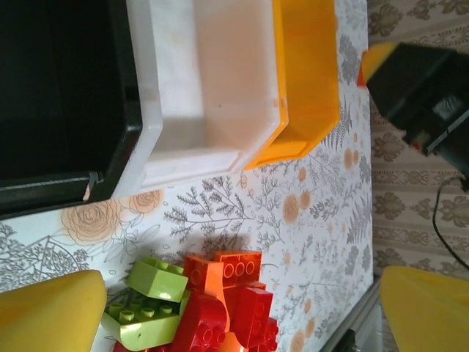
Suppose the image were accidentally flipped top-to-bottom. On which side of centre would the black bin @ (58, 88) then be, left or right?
Left.
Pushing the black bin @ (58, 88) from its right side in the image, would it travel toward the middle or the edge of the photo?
The edge.
